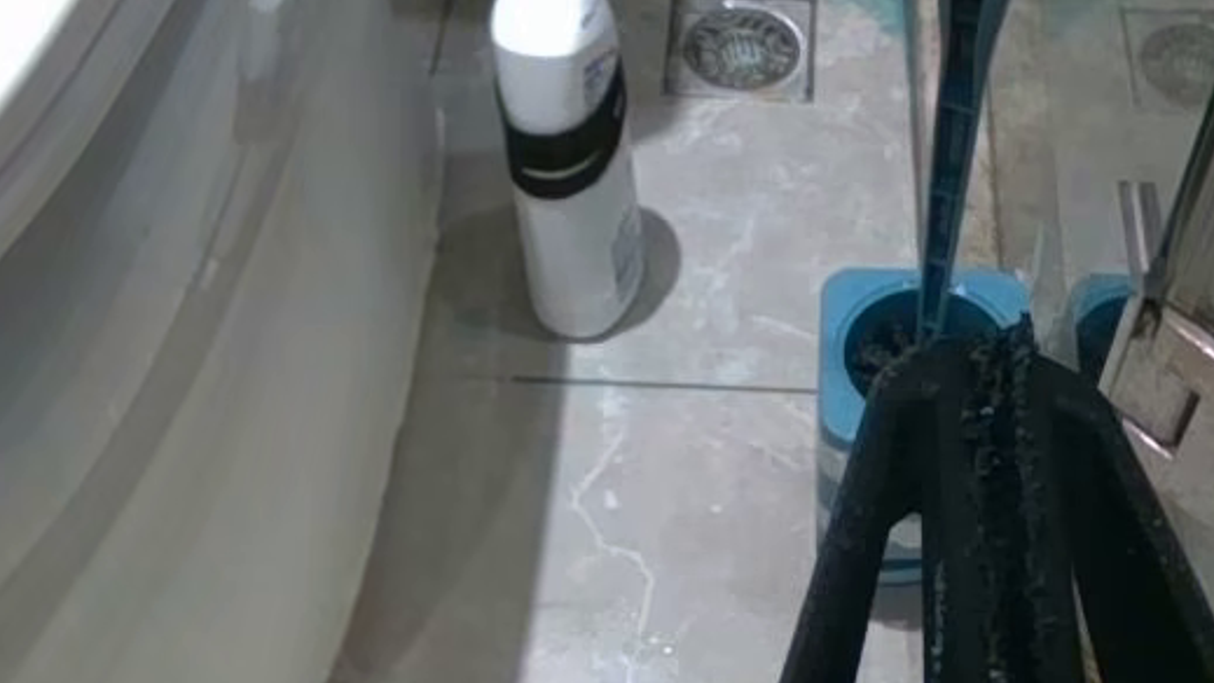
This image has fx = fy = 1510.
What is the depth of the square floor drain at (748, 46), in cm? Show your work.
True size ≈ 8.4 cm
Opposite edges: (673, 43), (811, 50)
Size in the image = √((811 - 673)² + (50 - 43)²) = 138 px
Depth = focal length · true size / size in the image = 1510 · 8.4 / 138 = 91.9 cm
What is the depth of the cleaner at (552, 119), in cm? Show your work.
True size ≈ 5.7 cm
Opposite edges: (507, 126), (625, 110)
Size in the image = √((625 - 507)² + (126 - 110)²) = 119 px
Depth = focal length · true size / size in the image = 1510 · 5.7 / 119 = 72.3 cm
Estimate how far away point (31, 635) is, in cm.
43.1
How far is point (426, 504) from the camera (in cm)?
75.6
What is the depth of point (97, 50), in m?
0.385
